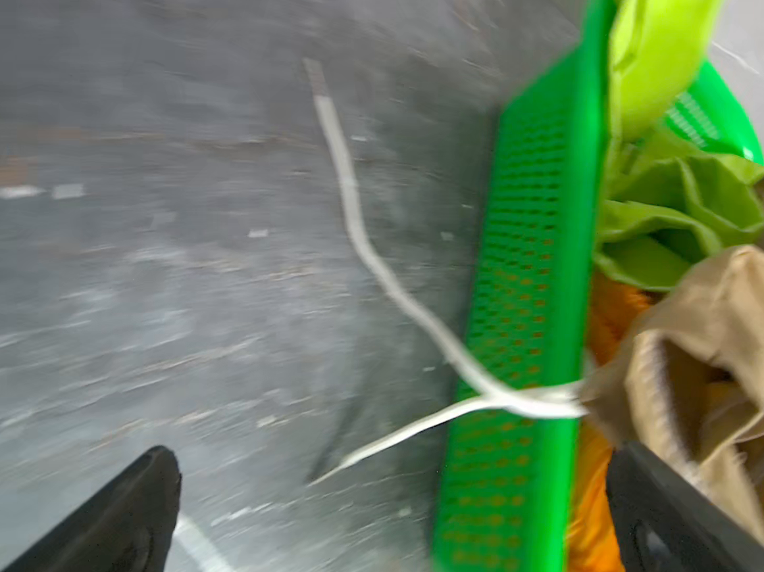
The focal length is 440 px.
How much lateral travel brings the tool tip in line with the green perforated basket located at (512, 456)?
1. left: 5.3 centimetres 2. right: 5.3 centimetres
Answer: 2.
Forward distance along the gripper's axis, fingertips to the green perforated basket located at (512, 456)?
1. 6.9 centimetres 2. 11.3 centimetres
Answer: 1.
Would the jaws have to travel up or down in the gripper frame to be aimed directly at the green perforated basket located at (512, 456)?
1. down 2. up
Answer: 1.
